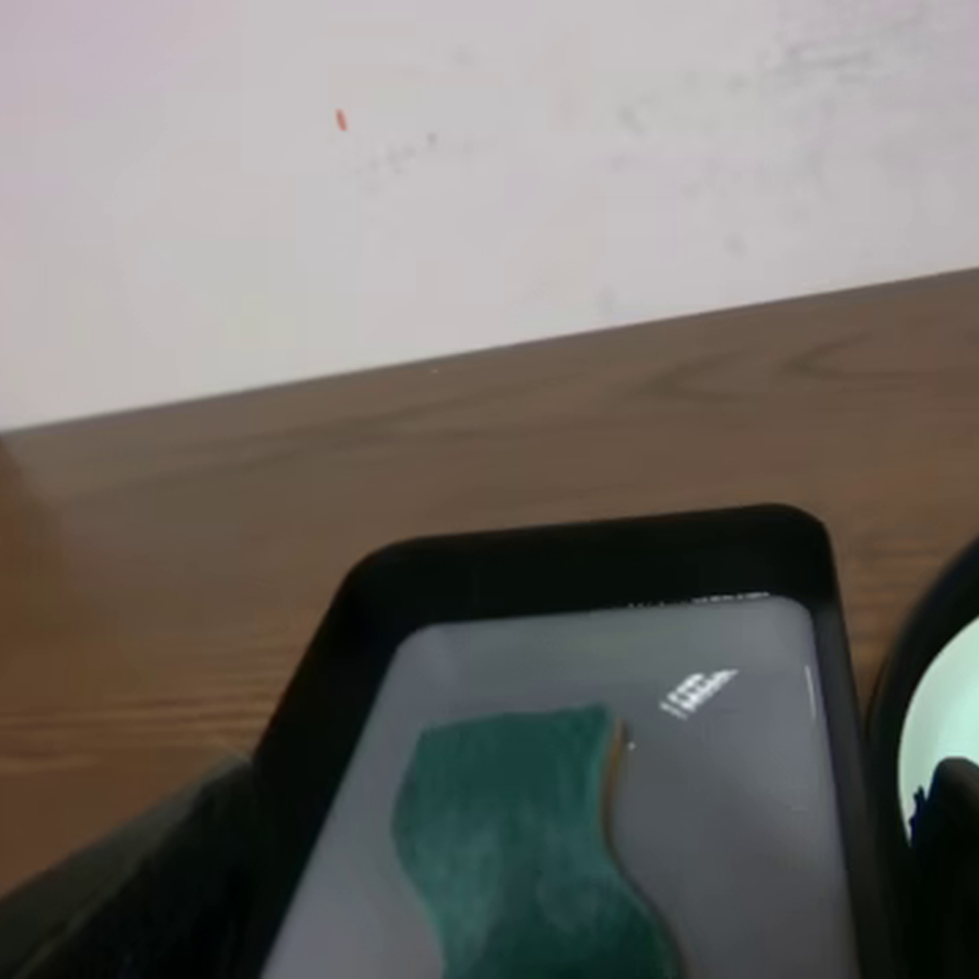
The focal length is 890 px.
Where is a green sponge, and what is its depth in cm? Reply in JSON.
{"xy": [539, 912], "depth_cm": 22.6}
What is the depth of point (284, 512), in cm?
49.0
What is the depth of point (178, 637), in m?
0.411
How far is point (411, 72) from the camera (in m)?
0.526
